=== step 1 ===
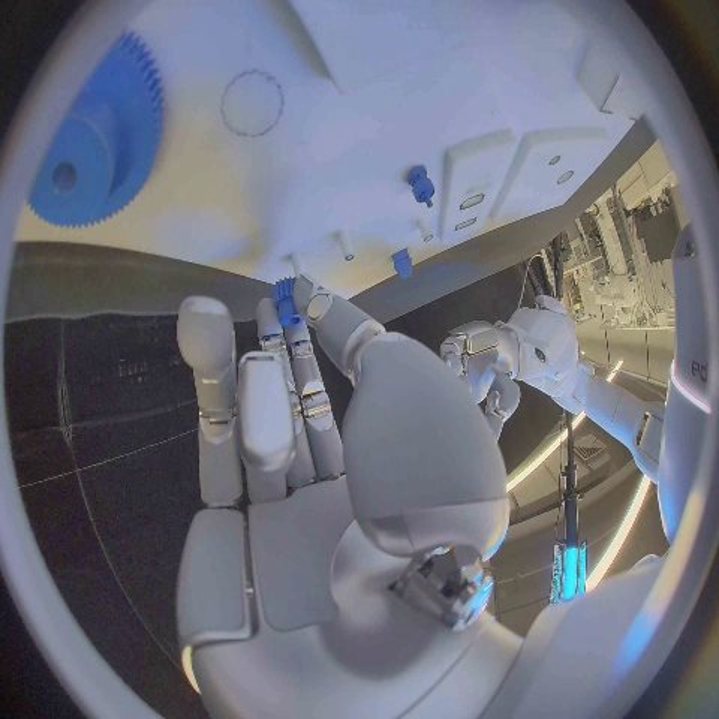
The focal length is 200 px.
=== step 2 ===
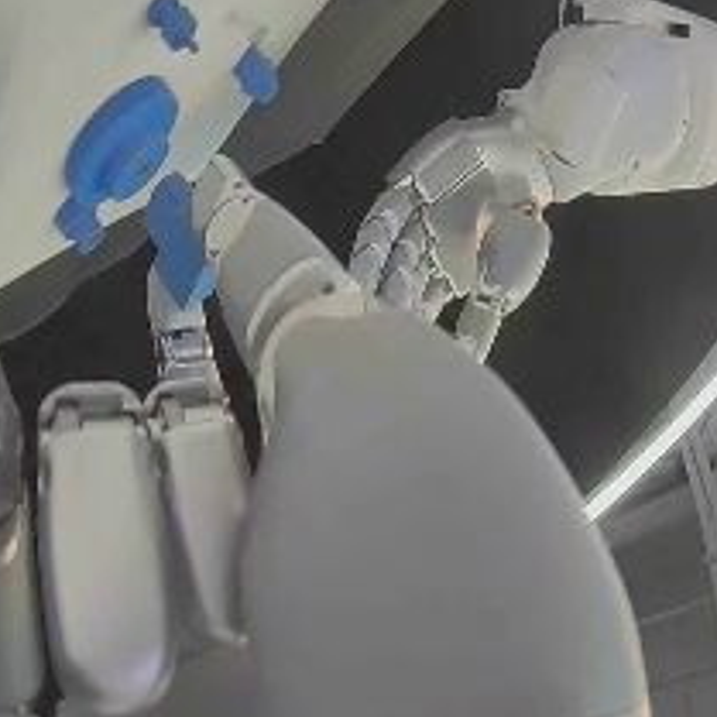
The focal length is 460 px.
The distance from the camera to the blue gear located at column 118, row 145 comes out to 17.4 cm.
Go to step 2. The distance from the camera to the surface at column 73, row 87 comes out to 13.7 cm.
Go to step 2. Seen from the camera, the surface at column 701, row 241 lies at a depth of 105.1 cm.
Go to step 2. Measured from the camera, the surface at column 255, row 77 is 24.4 cm away.
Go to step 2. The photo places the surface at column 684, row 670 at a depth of 216.2 cm.
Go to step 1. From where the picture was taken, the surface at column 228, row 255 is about 11.6 cm away.
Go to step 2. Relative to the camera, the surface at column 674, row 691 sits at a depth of 217.4 cm.
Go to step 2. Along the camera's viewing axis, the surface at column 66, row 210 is 19.2 cm out.
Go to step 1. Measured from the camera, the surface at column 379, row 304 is 43.5 cm away.
